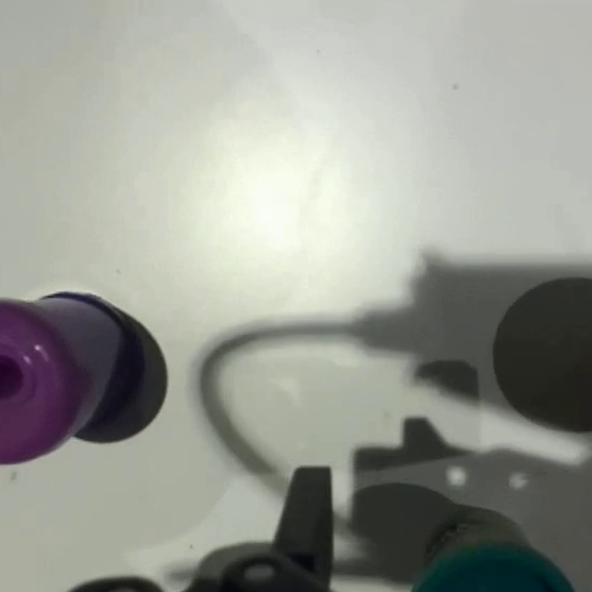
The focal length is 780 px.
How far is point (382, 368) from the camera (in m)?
0.261
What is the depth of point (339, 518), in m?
0.269
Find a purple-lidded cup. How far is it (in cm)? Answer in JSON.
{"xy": [17, 362], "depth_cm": 20.7}
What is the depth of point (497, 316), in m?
0.258
